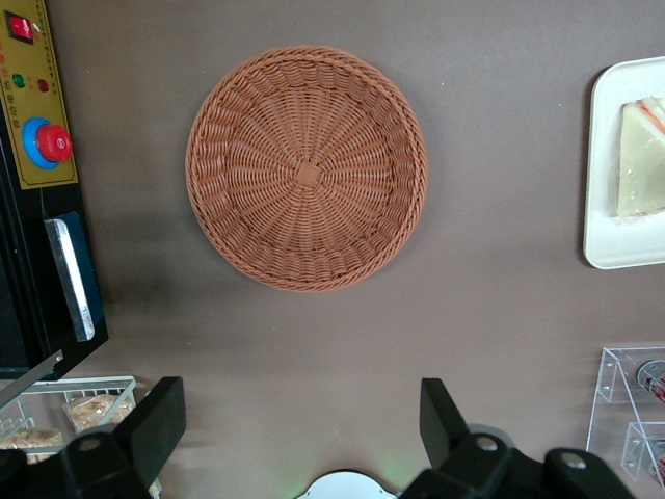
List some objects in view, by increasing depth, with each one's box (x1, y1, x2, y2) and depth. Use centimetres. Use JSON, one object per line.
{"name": "black toaster oven", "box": [0, 0, 108, 378], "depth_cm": 46.6}
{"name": "round wicker basket", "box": [186, 47, 427, 292], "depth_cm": 52.0}
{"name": "plastic-wrapped bread", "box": [617, 98, 665, 217], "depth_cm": 53.1}
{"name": "white rectangular plate", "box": [584, 57, 665, 269], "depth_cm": 55.3}
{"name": "plastic-wrapped bread", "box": [0, 428, 63, 464], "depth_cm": 56.3}
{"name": "plastic-wrapped bread", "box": [64, 394, 134, 432], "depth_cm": 61.5}
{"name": "white wire basket", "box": [0, 376, 162, 499], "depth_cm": 65.7}

